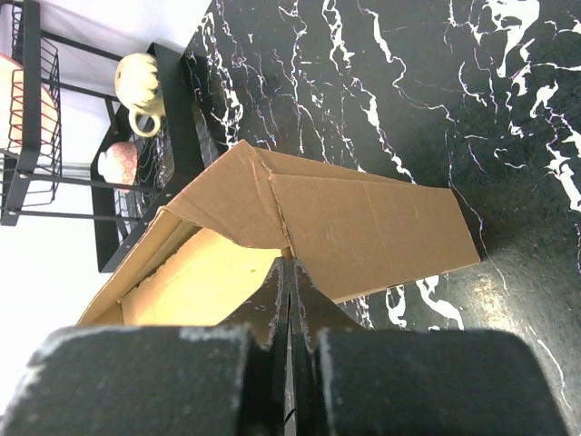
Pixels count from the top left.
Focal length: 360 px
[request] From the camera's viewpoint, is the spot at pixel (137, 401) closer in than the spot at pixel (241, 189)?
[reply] Yes
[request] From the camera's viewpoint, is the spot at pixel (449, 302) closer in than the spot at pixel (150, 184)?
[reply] Yes
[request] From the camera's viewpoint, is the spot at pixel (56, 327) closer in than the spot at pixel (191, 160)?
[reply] No
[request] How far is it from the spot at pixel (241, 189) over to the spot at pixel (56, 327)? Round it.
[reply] 79cm
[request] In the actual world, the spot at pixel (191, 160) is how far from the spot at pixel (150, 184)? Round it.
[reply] 28cm
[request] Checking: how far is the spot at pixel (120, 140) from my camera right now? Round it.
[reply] 79cm
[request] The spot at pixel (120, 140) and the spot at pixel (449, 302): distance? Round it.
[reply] 76cm
